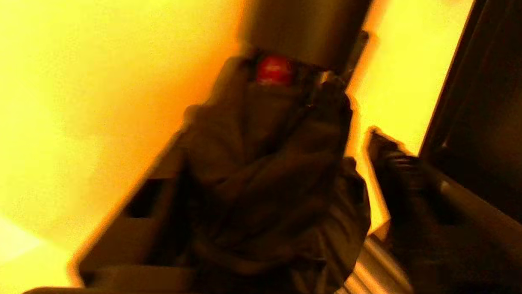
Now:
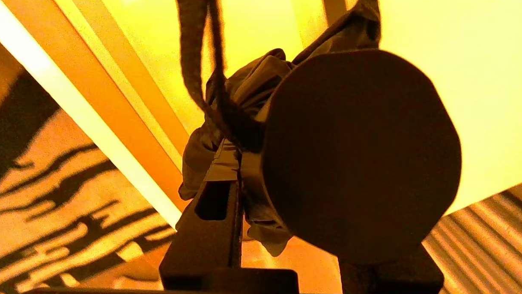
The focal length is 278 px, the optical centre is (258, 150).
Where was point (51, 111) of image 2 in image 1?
out of view
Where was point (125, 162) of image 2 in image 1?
out of view
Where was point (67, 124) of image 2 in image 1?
out of view
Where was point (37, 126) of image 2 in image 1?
out of view
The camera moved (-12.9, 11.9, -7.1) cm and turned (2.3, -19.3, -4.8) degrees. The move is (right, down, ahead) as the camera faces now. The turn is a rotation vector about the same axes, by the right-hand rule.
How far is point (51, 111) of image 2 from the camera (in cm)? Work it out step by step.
Same point in image 1: out of view, so can't triangulate
Depth ~ 58.2 cm
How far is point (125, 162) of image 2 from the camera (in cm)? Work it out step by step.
Same point in image 1: out of view, so can't triangulate
Depth ~ 25.4 cm
